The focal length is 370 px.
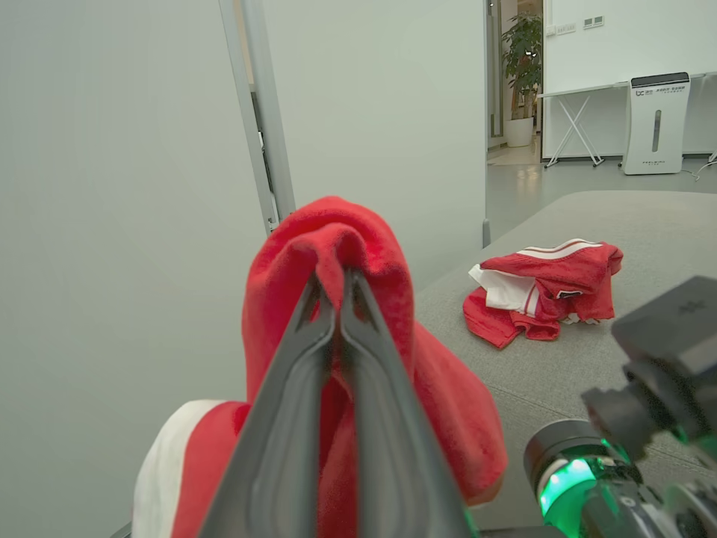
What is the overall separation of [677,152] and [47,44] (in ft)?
10.882

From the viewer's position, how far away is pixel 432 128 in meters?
1.030

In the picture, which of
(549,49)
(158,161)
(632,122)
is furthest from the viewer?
(549,49)

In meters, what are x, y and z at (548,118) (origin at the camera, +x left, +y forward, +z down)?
(-1.729, 3.433, -1.372)

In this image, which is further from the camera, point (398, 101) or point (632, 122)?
point (632, 122)

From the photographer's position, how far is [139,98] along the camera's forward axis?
0.480 metres

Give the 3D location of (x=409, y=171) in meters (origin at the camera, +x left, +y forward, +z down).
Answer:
(-0.136, 0.981, -0.257)

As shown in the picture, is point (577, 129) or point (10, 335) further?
point (577, 129)

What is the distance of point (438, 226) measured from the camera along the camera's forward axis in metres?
1.137

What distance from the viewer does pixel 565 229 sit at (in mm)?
815

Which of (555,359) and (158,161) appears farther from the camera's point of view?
(158,161)

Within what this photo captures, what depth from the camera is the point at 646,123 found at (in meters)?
2.562

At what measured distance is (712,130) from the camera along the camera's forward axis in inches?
100.77

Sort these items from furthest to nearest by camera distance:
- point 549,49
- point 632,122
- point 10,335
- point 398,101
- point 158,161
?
point 549,49
point 632,122
point 398,101
point 158,161
point 10,335

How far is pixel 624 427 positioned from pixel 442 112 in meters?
1.082

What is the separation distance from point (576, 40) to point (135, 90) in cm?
364.6

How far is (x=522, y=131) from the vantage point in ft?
14.979

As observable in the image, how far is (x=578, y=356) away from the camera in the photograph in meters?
0.440

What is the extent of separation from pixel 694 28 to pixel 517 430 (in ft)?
11.251

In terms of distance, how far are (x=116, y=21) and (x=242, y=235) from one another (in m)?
0.356

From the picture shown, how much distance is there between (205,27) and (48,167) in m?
0.312

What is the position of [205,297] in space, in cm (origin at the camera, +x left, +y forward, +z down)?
(25.9, 60.9, 5.0)

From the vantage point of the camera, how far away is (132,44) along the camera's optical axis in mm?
461
